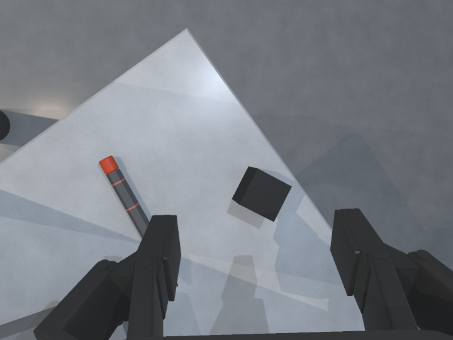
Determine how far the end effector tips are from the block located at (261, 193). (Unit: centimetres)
10.0 centimetres
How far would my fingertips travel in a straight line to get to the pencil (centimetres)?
13.4 centimetres
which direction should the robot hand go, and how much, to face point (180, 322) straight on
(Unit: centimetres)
5.0 centimetres left and 14.0 centimetres down
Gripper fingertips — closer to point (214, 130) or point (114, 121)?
point (214, 130)
